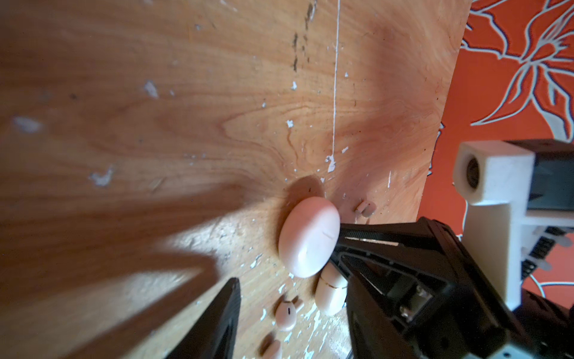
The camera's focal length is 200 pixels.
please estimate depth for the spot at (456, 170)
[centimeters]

Maybe 15 centimeters.

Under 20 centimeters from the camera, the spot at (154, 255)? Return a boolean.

True

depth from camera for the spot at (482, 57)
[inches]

About 21 inches from the camera.

